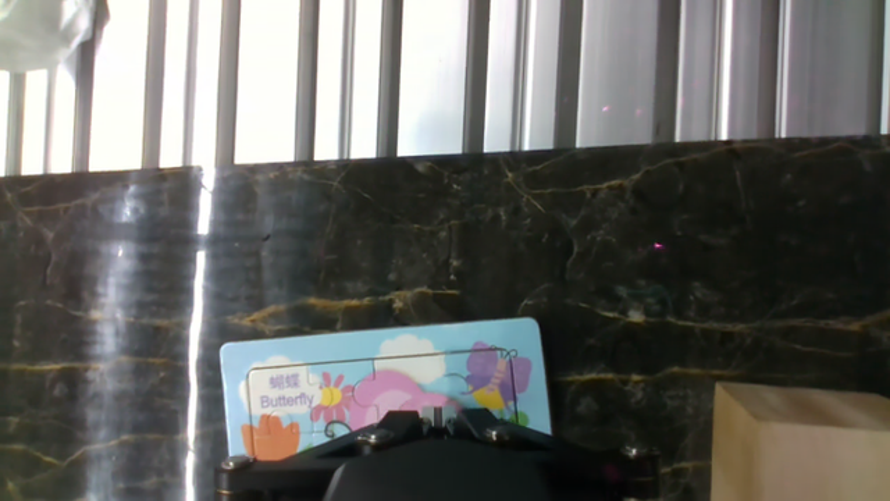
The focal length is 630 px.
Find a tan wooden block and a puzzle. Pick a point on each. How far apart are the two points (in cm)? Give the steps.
Tan wooden block: at (801, 439), depth ~ 19.1 cm
Puzzle: at (313, 395), depth ~ 28.3 cm
Gap across the image ~ 16.8 cm
Depth gap = 28.3 - 19.1 = 9.2 cm
Distance = sqrt(gap across the image**2 + depth gap**2) = sqrt(16.8**2 + 9.2**2) = 19.2 cm
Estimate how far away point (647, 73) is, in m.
0.263
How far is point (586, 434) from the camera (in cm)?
26.3
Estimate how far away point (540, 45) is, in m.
0.272
